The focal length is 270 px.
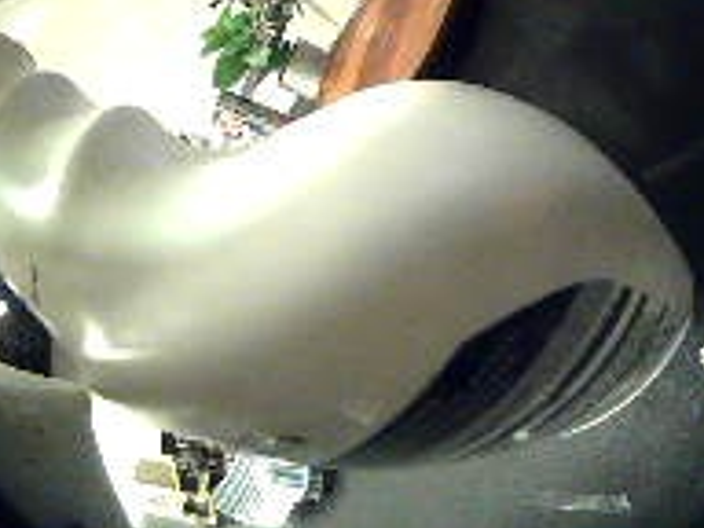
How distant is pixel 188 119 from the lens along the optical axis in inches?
32.49

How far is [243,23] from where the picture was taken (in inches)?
11.49

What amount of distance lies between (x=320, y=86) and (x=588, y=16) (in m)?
0.339

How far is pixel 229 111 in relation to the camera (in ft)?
1.269

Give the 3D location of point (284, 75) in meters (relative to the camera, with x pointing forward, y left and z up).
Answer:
(0.370, 0.120, 0.295)

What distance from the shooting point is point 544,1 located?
0.096 metres

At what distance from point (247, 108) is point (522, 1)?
43.4 cm

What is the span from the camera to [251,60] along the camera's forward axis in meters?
0.313

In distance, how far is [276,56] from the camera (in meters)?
0.320

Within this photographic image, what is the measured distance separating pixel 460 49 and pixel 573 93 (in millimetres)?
118

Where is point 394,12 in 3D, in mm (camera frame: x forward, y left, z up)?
(200, -41, 251)

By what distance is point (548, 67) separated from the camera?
0.106 metres

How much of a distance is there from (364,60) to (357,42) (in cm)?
6.3

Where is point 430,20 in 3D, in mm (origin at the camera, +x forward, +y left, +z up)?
(149, -61, 183)

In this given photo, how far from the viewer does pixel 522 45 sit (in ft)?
0.388

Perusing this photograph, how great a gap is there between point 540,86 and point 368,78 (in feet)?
0.554

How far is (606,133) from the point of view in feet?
0.282
